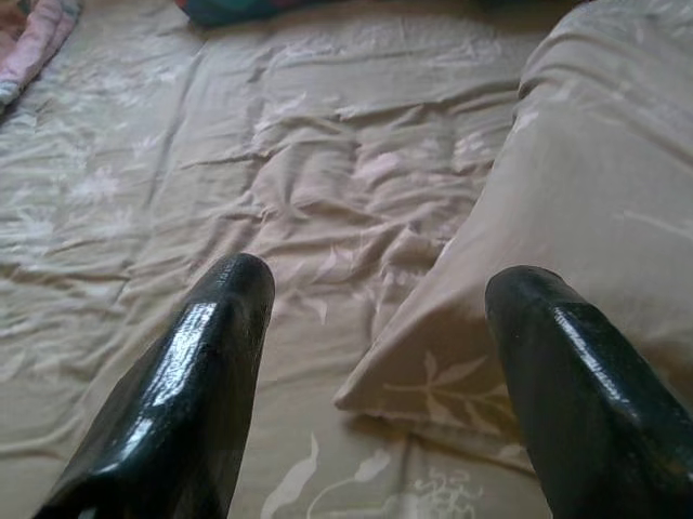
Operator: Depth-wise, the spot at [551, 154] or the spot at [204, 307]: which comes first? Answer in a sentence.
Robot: From the camera's viewpoint, the closer of the spot at [551, 154] and the spot at [204, 307] is the spot at [204, 307].
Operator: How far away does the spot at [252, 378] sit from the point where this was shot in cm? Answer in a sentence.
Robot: Measured from the camera, the spot at [252, 378] is 8.8 centimeters away.
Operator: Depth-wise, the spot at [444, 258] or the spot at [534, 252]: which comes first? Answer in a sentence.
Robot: Between the spot at [534, 252] and the spot at [444, 258], the nearer to the camera turns out to be the spot at [534, 252].
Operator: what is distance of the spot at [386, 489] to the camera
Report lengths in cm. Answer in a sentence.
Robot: From the look of it, the spot at [386, 489] is 33.6 centimeters from the camera.
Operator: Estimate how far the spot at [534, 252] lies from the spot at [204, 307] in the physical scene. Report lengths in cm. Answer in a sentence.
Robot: The spot at [534, 252] lies at a distance from the spot at [204, 307] of about 31.1 centimeters.
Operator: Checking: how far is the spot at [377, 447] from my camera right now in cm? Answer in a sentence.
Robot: The distance between the lens and the spot at [377, 447] is 35.6 centimeters.
